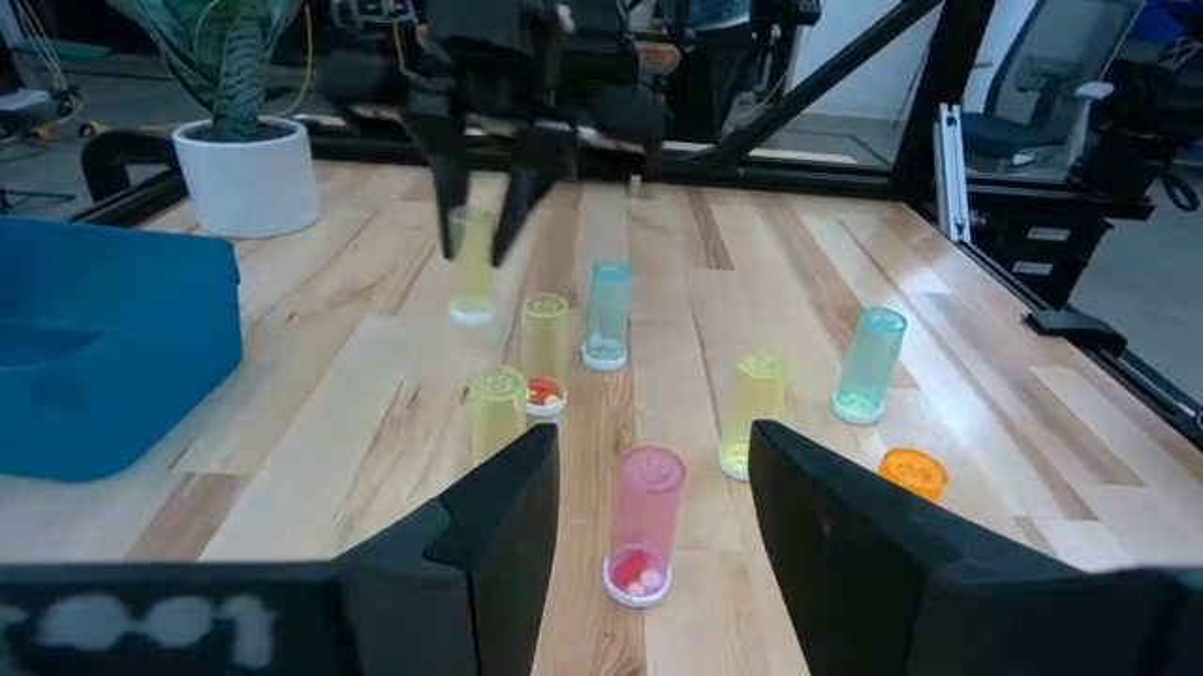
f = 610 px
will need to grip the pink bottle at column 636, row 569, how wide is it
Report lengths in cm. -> about 2.3 centimeters
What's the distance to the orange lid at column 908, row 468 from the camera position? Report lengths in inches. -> about 8.6 inches
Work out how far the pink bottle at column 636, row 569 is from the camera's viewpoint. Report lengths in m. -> about 0.231 meters
